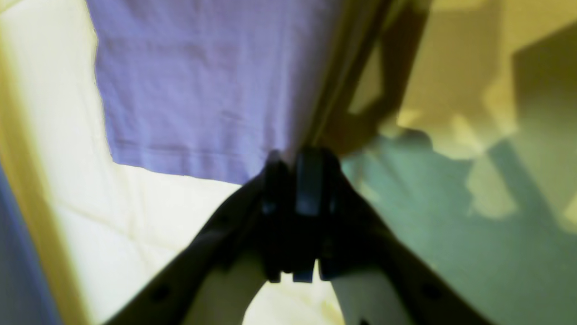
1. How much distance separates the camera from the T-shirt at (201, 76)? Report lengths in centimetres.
19.6 cm
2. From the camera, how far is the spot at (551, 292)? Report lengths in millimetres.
127 mm
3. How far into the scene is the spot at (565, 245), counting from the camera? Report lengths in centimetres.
11.9 cm
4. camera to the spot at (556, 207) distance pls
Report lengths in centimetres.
11.7 cm
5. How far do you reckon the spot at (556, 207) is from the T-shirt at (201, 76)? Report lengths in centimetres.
19.4 cm
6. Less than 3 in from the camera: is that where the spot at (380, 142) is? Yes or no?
no
